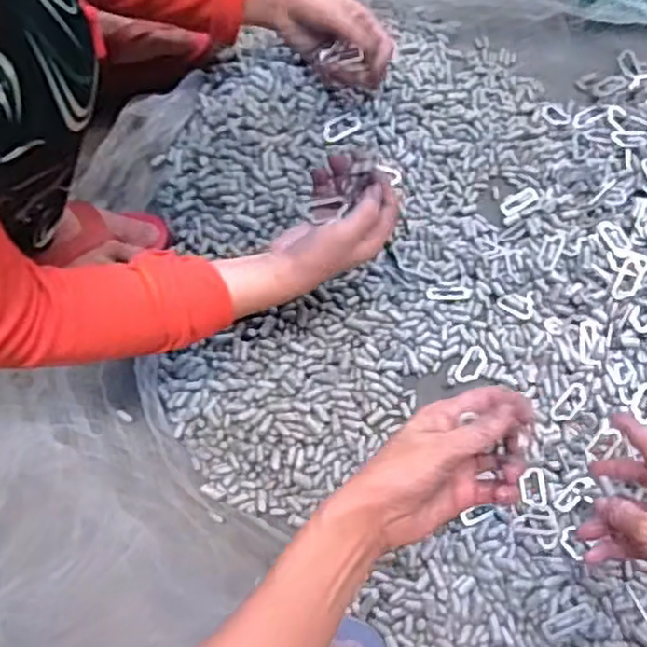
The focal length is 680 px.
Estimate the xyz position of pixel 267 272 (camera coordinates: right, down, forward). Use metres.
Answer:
(-0.039, -0.039, 0.566)

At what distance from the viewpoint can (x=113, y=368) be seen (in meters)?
0.699

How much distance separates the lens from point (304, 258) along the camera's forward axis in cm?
55.7

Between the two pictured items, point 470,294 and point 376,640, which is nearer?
point 376,640

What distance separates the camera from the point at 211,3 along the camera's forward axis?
2.181ft

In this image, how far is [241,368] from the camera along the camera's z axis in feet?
2.094

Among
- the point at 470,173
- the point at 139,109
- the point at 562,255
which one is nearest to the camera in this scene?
the point at 562,255

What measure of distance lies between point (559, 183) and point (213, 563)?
1.587 feet

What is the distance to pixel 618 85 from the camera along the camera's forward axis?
70.8 centimetres

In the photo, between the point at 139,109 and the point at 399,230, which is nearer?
the point at 399,230

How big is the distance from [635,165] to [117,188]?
533mm

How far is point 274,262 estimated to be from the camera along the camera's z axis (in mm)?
565

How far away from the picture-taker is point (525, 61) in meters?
0.745

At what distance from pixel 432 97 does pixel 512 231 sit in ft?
0.569

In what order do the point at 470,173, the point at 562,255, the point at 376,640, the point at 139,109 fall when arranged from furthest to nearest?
the point at 139,109 → the point at 470,173 → the point at 562,255 → the point at 376,640

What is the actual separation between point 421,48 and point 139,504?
0.552m

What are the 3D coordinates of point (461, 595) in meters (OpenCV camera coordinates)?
(0.112, 0.216, 0.517)

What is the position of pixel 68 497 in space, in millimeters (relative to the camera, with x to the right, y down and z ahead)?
(-199, 144, 596)

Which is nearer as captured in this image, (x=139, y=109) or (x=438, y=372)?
(x=438, y=372)

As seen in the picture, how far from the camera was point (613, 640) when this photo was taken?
46.4 centimetres

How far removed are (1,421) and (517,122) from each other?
57.7cm

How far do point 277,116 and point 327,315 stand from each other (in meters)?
0.204

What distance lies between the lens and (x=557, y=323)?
60.3cm
